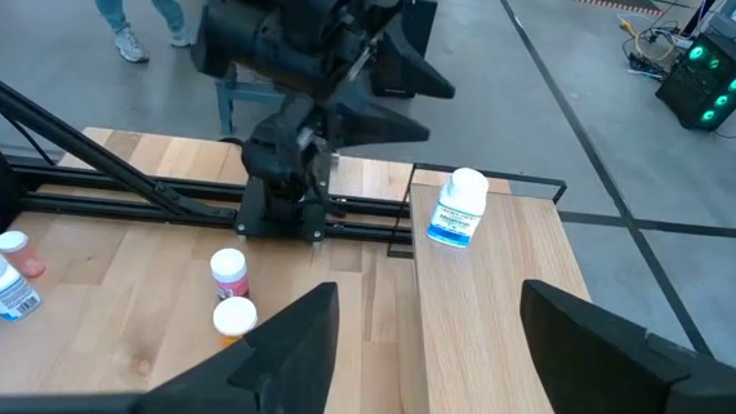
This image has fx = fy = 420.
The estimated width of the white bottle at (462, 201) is 47 millimetres.
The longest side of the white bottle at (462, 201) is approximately 88 millimetres.
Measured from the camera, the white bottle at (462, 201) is 428 millimetres away.
